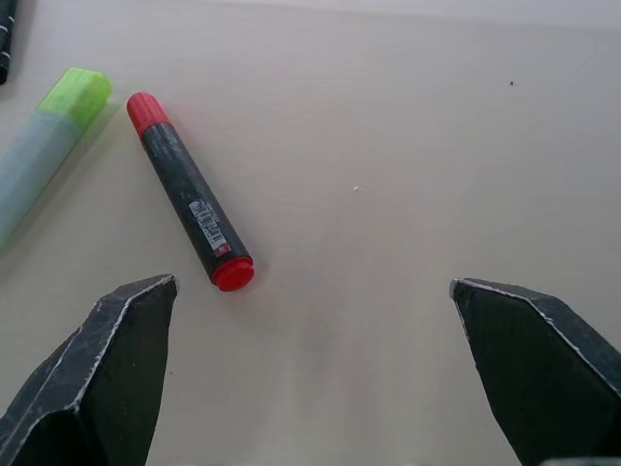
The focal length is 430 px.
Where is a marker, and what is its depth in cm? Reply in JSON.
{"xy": [225, 257], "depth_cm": 16.2}
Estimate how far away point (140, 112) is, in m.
0.215
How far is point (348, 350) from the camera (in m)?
0.149
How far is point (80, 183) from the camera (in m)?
0.201
